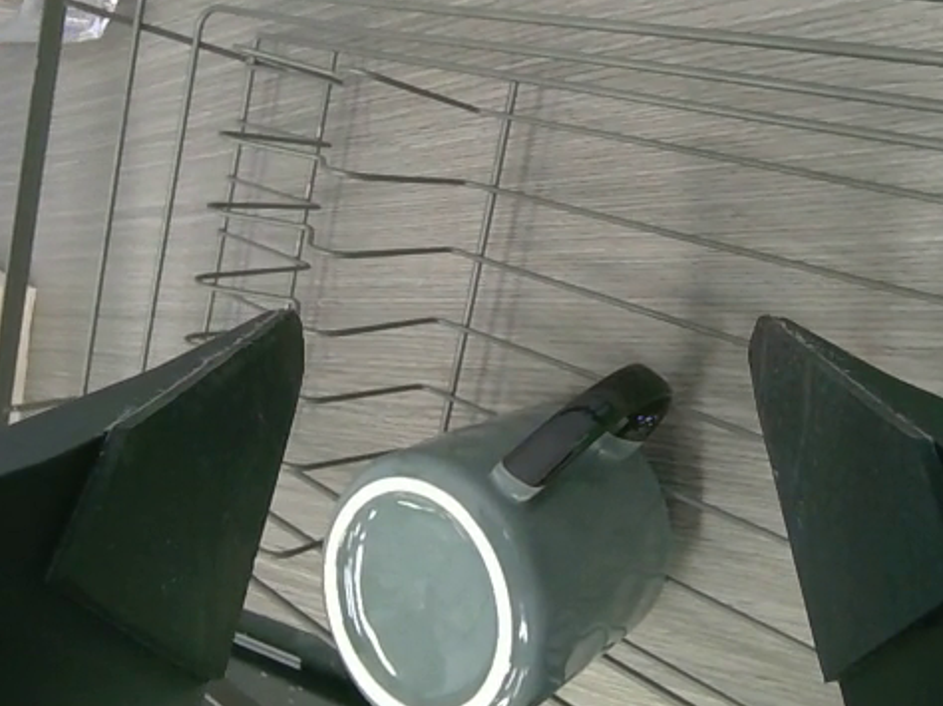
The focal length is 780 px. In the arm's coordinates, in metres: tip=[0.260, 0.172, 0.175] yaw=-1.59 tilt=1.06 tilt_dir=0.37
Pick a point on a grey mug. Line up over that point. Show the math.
Grey mug: at (476, 559)
Spot straight below the gripper: (774, 314)
Error right in the image: about -0.048 m
Error up in the image: about -0.065 m
Image right, in the arm's axes = (cos(yaw), sin(yaw)) = (cos(-1.59), sin(-1.59)) = (-0.019, -1.000)
Image up, in the arm's axes = (-sin(yaw), cos(yaw)) = (1.000, -0.019)
Move = error right * image right + error up * image up = -0.048 * (-0.019, -1.000) + (-0.065) * (1.000, -0.019) = (-0.064, 0.049) m
New position = tip + move = (0.260, 0.172) + (-0.064, 0.049) = (0.196, 0.221) m
Distance to move = sqrt((-0.064)^2 + 0.049^2) = 0.081 m
Lined up to begin with (within 0.02 m)? 0.081 >= 0.02, so no
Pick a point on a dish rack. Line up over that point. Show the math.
Dish rack: at (693, 181)
Spot straight below the gripper: (774, 314)
Error right in the image: about -0.030 m
Error up in the image: about 0.049 m
Image right, in the arm's axes = (cos(yaw), sin(yaw)) = (cos(-1.59), sin(-1.59)) = (-0.019, -1.000)
Image up, in the arm's axes = (-sin(yaw), cos(yaw)) = (1.000, -0.019)
Move = error right * image right + error up * image up = -0.030 * (-0.019, -1.000) + 0.049 * (1.000, -0.019) = (0.050, 0.029) m
New position = tip + move = (0.260, 0.172) + (0.050, 0.029) = (0.310, 0.201) m
Distance to move = sqrt(0.050^2 + 0.029^2) = 0.058 m
Lined up to begin with (within 0.02 m)? 0.058 >= 0.02, so no
